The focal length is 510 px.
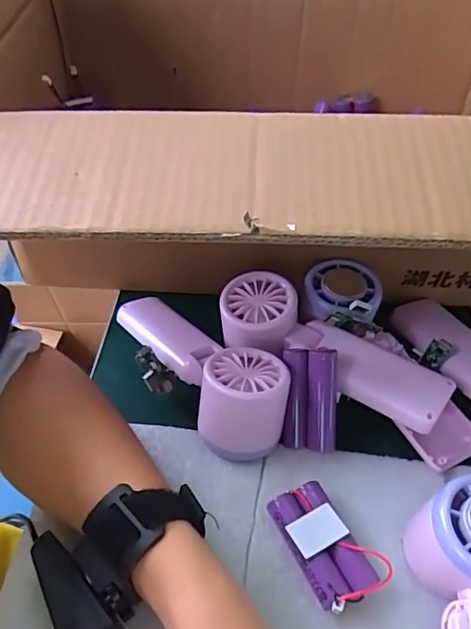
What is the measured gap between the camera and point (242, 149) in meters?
0.337

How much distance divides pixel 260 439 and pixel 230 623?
0.133 meters

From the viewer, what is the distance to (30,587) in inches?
10.73

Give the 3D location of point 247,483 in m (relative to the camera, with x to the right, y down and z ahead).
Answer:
(0.007, 0.109, 0.319)

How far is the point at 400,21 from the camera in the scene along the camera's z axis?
519 millimetres

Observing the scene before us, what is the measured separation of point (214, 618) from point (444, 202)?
0.944ft

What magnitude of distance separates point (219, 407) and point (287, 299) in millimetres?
93

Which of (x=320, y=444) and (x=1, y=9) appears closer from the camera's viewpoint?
(x=320, y=444)

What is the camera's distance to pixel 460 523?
25.6cm

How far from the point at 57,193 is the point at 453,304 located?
329 mm

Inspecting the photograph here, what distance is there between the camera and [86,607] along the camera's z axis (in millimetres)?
231

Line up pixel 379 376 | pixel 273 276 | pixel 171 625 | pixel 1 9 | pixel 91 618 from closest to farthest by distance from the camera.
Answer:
1. pixel 171 625
2. pixel 91 618
3. pixel 379 376
4. pixel 273 276
5. pixel 1 9

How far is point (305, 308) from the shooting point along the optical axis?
0.379 metres

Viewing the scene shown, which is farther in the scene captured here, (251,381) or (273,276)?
(273,276)

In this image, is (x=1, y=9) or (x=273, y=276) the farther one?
(x=1, y=9)

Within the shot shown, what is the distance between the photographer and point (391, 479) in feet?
1.072

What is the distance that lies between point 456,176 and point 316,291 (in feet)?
0.368

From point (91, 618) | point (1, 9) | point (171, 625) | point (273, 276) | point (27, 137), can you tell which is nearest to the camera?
point (171, 625)

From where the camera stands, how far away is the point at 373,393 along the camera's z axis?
0.334 m

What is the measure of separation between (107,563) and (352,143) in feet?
0.914

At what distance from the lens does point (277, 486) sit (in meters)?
0.318

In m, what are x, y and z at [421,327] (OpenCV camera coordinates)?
(0.144, 0.012, 0.414)

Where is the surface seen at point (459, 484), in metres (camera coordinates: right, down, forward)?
(0.116, 0.090, 0.267)
